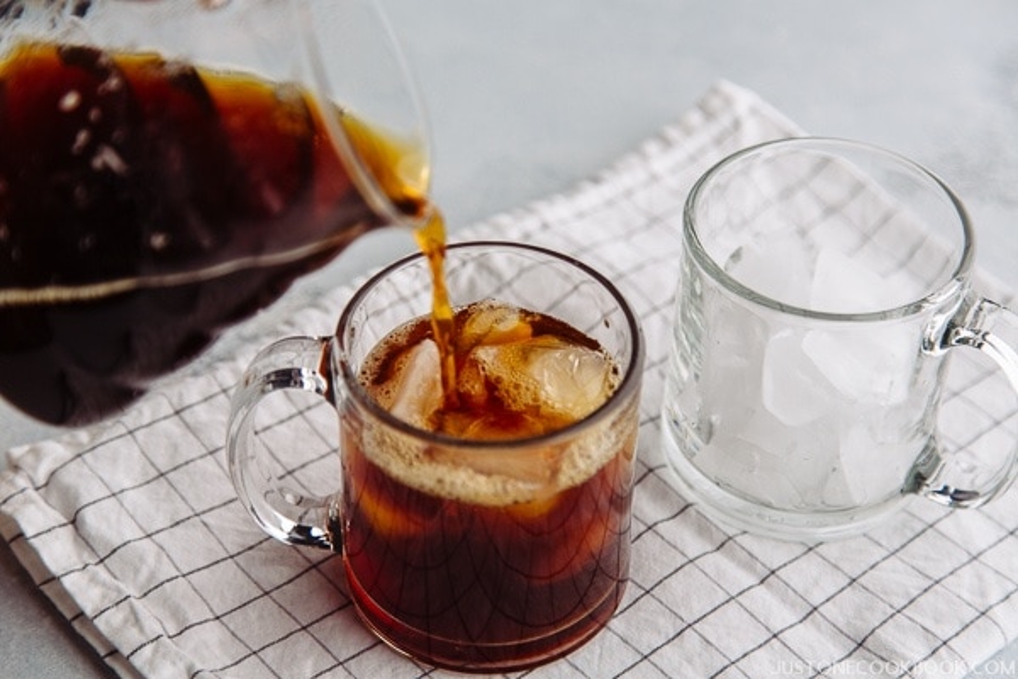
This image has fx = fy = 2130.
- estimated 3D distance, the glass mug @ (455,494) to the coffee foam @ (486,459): 1.5cm
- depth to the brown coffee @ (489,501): 55.3cm
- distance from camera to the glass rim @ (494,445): 54.0cm
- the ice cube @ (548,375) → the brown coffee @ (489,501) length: 5.1cm
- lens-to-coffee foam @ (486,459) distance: 54.5cm
